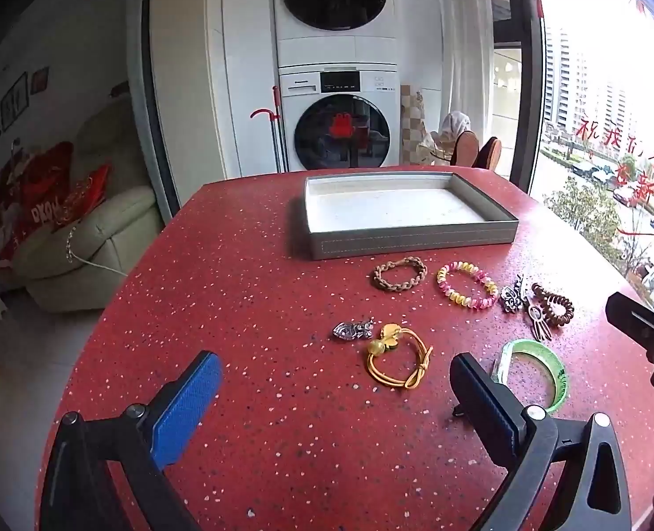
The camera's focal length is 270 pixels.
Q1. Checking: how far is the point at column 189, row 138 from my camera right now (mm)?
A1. 964 millimetres

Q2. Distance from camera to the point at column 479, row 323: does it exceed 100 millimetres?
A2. yep

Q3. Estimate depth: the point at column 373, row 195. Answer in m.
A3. 0.483 metres

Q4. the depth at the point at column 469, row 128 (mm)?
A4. 994 millimetres

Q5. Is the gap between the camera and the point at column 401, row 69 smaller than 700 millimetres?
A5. nope

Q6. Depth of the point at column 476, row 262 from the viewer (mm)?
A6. 291 millimetres

